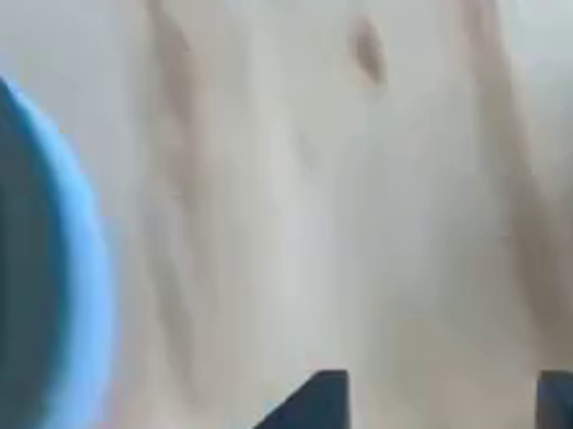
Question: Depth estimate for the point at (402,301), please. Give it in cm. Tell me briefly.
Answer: From the viewpoint of this photo, the point at (402,301) is 28.4 centimeters away.

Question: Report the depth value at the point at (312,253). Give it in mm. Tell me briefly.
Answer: The estimated depth of the point at (312,253) from the camera is 287 millimeters.

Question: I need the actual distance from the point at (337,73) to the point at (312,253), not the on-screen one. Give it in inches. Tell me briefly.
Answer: The 3D distance between the point at (337,73) and the point at (312,253) comes to 2.5 inches.

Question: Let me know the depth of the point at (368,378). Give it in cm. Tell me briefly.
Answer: The range from the camera to the point at (368,378) is 28.0 centimeters.

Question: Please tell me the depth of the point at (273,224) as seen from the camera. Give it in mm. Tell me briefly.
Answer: From the lens, the point at (273,224) is about 289 millimeters away.

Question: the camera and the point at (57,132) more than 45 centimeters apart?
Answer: no

